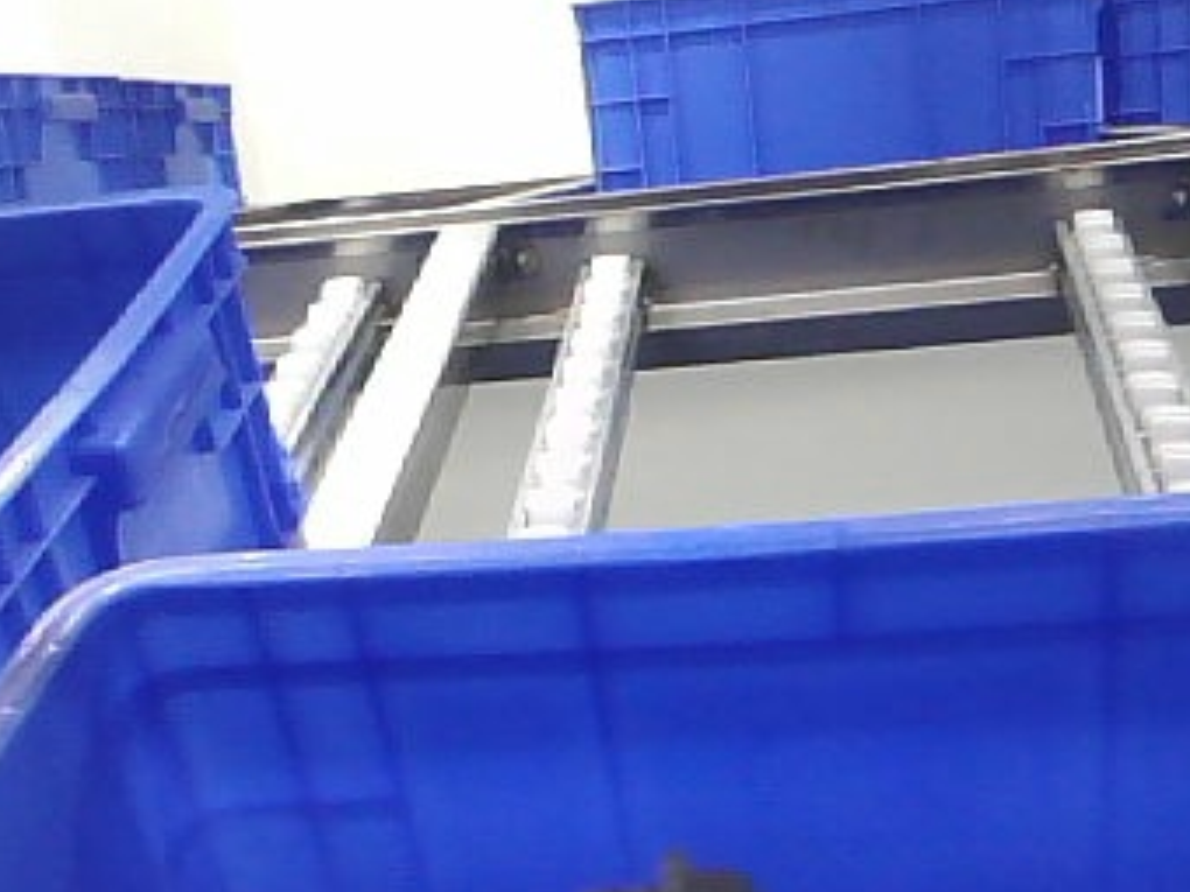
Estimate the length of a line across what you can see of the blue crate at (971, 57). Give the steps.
Actual size ≈ 43.1 cm
Edges: (590, 100), (1095, 42)
Size in the image = sqrt((1095 - 590)^2 + (100 - 42)^2) = 508 px
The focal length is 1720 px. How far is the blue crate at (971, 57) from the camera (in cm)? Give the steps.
Distance from the camera = focal length * actual size / size in the image = 1720 * 43.1 / 508 = 145.9 cm
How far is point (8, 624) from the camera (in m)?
0.547
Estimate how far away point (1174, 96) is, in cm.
180.0
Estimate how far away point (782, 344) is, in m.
1.120
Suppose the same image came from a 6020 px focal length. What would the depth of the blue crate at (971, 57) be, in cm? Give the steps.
Distance from the camera = focal length * actual size / size in the image = 6020 * 43.1 / 508 = 510.8 cm
